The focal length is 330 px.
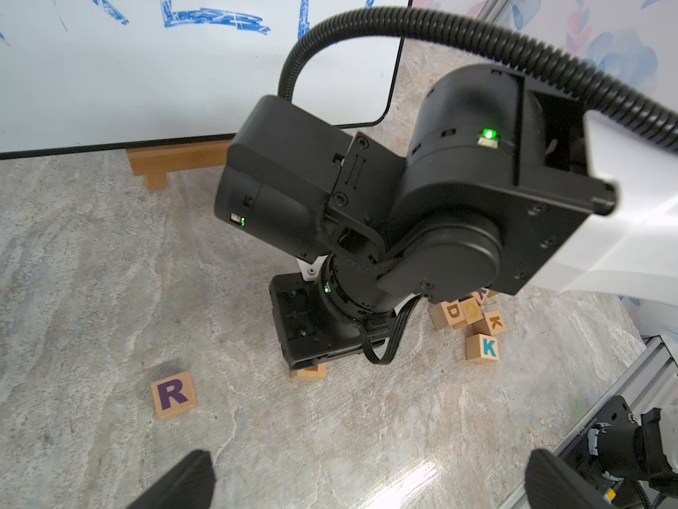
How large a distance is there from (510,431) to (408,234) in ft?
1.340

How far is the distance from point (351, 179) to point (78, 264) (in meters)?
0.303

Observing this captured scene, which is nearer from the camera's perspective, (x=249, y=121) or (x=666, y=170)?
(x=666, y=170)

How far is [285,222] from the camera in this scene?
17.1cm

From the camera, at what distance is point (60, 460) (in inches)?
10.71

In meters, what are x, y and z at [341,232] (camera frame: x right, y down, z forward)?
(0.002, -0.010, 0.168)

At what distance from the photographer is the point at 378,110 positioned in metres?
0.446

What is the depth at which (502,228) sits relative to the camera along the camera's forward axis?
114 millimetres

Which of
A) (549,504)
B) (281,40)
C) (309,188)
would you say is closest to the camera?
(549,504)

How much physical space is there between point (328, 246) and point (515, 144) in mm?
97

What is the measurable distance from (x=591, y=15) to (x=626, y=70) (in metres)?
0.118

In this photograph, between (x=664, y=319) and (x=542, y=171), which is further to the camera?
(x=664, y=319)

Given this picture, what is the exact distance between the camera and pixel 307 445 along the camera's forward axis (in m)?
0.326

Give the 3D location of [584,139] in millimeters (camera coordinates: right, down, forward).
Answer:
(89, -39, 112)

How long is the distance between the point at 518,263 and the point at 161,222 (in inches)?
14.02

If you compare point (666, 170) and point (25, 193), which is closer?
point (666, 170)

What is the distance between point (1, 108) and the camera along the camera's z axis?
282mm

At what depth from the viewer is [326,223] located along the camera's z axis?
167 millimetres

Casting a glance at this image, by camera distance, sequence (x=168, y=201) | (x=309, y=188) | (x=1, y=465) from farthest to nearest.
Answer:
(x=168, y=201) → (x=1, y=465) → (x=309, y=188)

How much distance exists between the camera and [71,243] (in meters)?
0.337

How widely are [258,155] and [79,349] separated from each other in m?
0.270

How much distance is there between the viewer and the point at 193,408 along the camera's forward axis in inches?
11.43

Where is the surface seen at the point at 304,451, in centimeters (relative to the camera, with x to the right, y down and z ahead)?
(-3.3, 18.5, 32.4)
